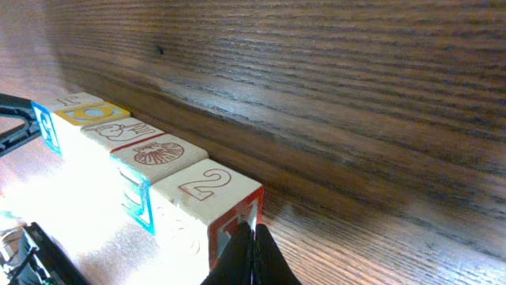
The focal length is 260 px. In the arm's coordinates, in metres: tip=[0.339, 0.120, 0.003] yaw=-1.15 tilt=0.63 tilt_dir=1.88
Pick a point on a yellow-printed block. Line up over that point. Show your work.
Yellow-printed block: at (99, 113)
Going straight down, the gripper lands at: (269, 217)
Error right in the picture: about -0.102 m
Error up in the picture: about 0.031 m
Picture right, in the arm's axes = (cos(yaw), sin(yaw)) = (cos(-1.15), sin(-1.15)) = (0.408, -0.913)
Picture up, in the arm's axes = (-sin(yaw), cos(yaw)) = (0.913, 0.408)
Move = error right * picture right + error up * picture up = -0.102 * (0.408, -0.913) + 0.031 * (0.913, 0.408) = (-0.013, 0.106) m
Target = tip + move = (0.339, 0.120) + (-0.013, 0.106) = (0.326, 0.226) m
Length of the move = sqrt((-0.013)^2 + 0.106^2) = 0.107 m
Already lined up (within 0.02 m)? 0.107 >= 0.02, so no
